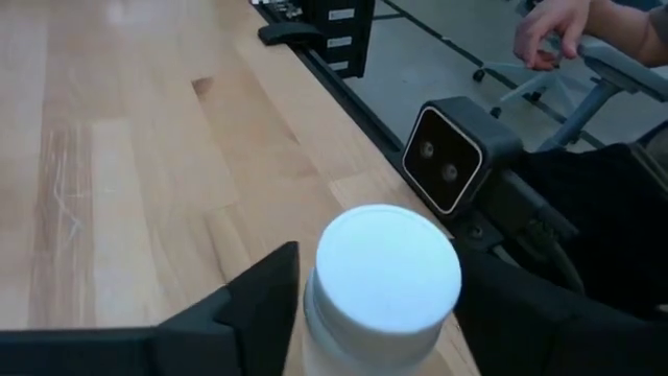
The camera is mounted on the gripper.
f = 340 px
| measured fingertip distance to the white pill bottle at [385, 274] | 3.0 centimetres |
